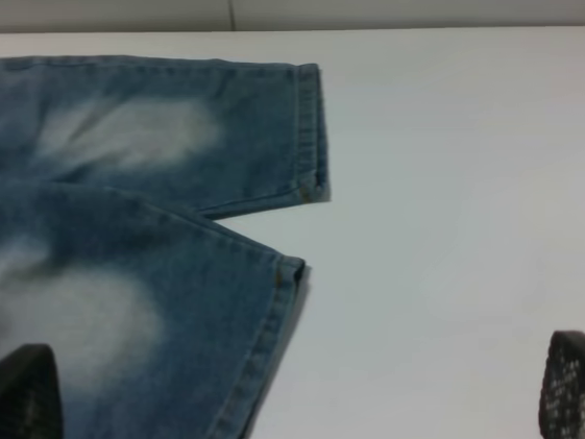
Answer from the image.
### Depth ordering question: the shorts near <123, 233> in front of point <198, 400> relative to the camera?
Nope

### Is point <132, 310> nearer than 200 millimetres to the camera or not?
Nope

### What's the z-distance of point <358, 187> from the camera in mm? Number only.
512

### Looking at this photo, what's the depth of point <518, 185> in mm? Number only.
511

